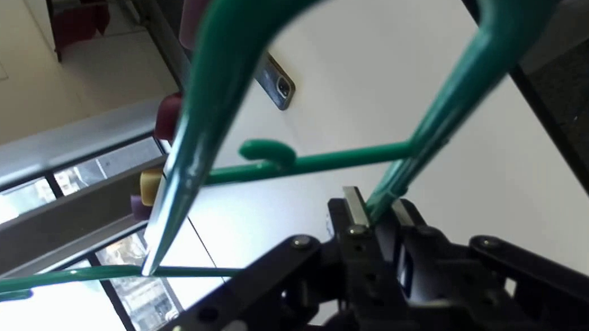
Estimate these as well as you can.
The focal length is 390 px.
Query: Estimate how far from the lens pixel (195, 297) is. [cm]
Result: 237.3 centimeters
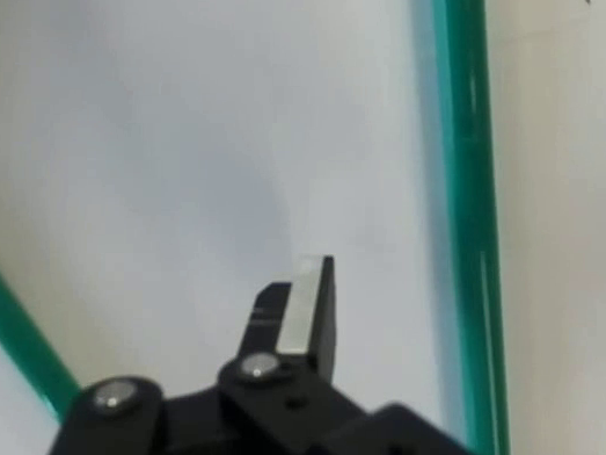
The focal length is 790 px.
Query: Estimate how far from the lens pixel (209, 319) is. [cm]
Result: 17.7 centimeters
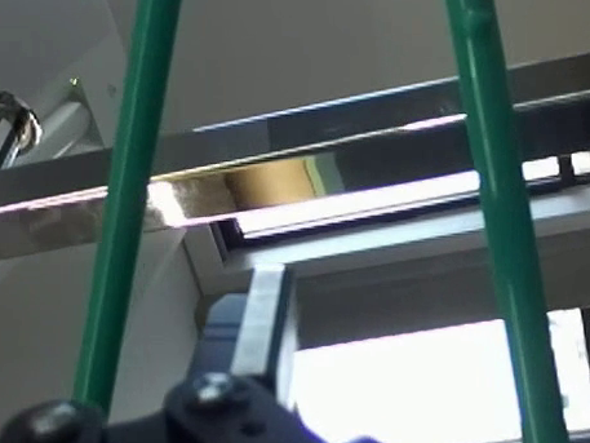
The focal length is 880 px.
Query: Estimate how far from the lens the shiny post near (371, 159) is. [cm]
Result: 29.6 centimeters
